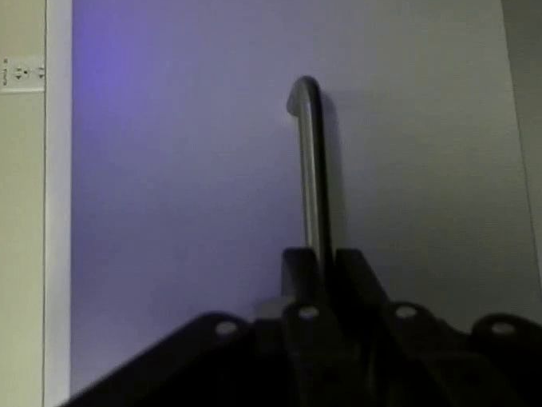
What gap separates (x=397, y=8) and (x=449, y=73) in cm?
3.0

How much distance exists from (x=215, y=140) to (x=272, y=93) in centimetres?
2.7

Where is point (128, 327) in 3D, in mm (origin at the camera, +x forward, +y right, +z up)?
(189, -47, -41)

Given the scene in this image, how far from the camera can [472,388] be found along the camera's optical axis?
9.7cm

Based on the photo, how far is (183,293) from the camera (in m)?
0.194

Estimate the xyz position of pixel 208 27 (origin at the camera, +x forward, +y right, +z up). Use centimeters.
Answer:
(21.5, -2.3, 6.4)

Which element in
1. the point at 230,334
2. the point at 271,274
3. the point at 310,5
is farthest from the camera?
the point at 310,5

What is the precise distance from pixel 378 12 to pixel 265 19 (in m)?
0.041

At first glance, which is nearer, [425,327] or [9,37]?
[425,327]

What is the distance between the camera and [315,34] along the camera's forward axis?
0.711ft

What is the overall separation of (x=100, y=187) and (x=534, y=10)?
0.368 m

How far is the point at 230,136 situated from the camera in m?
0.207

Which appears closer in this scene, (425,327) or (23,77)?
(425,327)

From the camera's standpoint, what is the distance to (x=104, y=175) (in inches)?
7.83

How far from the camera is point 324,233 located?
0.609 ft

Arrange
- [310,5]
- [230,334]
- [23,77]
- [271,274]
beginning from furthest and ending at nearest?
[23,77] → [310,5] → [271,274] → [230,334]

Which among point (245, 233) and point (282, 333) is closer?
point (282, 333)

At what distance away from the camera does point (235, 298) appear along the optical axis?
0.194 metres

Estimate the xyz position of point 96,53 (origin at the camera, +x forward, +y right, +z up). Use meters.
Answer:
(0.207, -0.063, 0.054)

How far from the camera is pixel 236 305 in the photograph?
0.634ft

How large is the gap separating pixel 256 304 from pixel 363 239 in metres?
0.042

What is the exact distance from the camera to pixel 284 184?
204 millimetres

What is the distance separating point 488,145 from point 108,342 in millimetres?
146
